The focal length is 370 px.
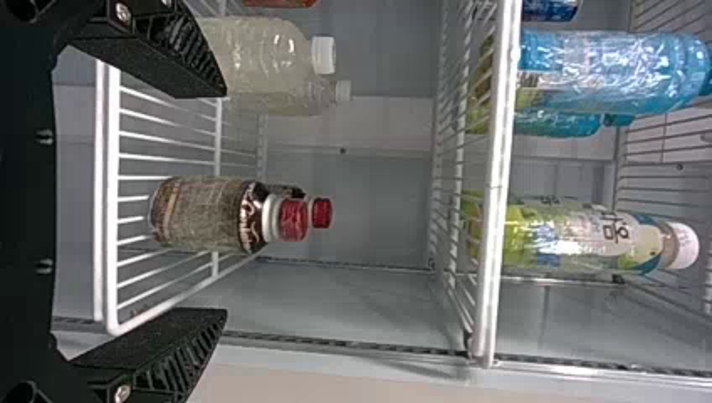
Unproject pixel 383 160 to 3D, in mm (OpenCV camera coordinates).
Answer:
(36, -64, 593)

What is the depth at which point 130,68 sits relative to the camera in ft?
0.470

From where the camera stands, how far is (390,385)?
25.4 cm

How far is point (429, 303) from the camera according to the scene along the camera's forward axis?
43.0 cm

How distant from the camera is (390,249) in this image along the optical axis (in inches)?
23.55

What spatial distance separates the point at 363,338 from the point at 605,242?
21.7 centimetres

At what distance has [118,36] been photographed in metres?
0.119

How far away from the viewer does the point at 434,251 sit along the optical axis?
0.568 m

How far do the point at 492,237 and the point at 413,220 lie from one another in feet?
1.132

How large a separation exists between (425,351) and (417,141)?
35.7 centimetres

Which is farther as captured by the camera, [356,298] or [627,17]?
[627,17]

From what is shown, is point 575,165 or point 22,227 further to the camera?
point 575,165

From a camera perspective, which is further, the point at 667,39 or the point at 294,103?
the point at 294,103

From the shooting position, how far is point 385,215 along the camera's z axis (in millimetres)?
598

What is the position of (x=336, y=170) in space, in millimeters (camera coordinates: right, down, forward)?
(-41, -48, 601)

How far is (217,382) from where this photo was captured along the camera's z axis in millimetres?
250

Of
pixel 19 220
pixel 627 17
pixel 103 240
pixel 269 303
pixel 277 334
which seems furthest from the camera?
pixel 627 17

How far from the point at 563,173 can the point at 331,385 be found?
1.680 feet

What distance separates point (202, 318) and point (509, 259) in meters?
0.242

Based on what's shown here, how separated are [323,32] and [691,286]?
61.7 cm

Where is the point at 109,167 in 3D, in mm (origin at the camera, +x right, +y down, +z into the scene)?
(-186, -24, 267)

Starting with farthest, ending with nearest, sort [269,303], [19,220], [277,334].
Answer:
[269,303], [277,334], [19,220]

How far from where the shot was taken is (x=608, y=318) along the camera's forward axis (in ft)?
1.329
